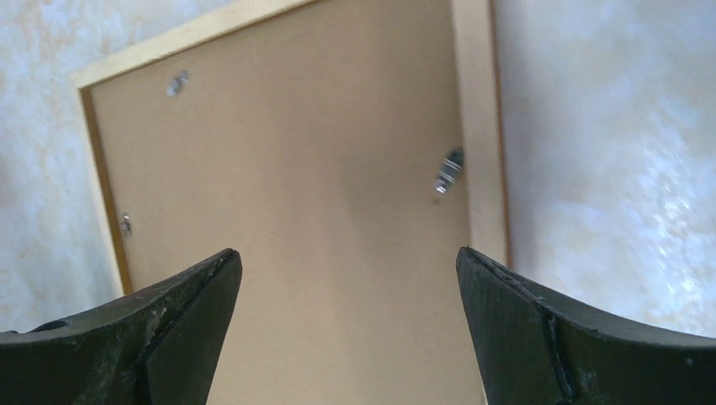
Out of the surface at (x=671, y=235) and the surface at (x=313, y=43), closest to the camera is the surface at (x=671, y=235).
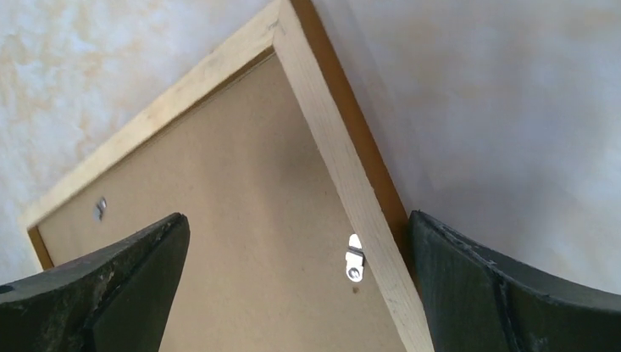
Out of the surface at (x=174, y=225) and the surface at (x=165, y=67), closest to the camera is the surface at (x=174, y=225).
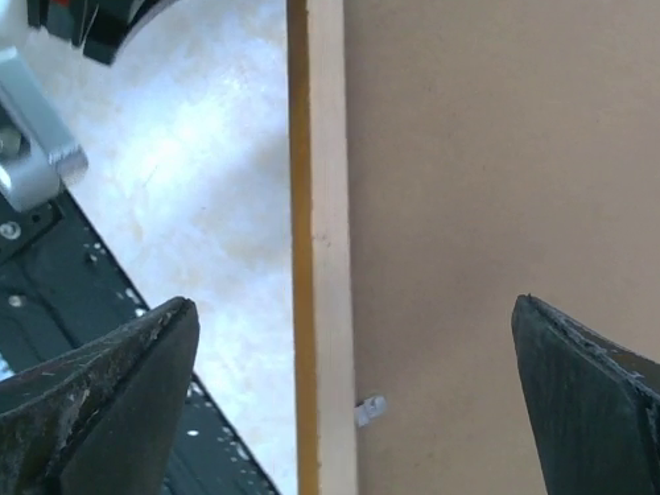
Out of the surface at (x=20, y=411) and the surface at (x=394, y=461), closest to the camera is the surface at (x=20, y=411).
